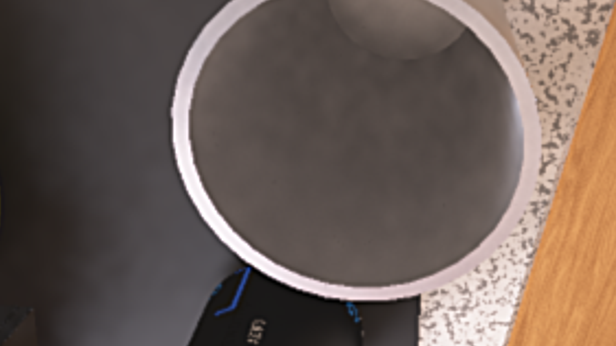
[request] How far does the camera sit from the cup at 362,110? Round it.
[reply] Measured from the camera, the cup at 362,110 is 10 inches away.
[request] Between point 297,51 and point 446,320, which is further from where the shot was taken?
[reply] Comparing point 297,51 and point 446,320, the more distant object is point 446,320.
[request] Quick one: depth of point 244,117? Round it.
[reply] The distance from the camera to point 244,117 comes out to 8 inches.
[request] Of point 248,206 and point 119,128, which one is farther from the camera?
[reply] Between point 248,206 and point 119,128, the one that lies farther from the camera is point 119,128.
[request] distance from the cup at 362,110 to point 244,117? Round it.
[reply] The actual distance between the cup at 362,110 and point 244,117 is close to 2 inches.
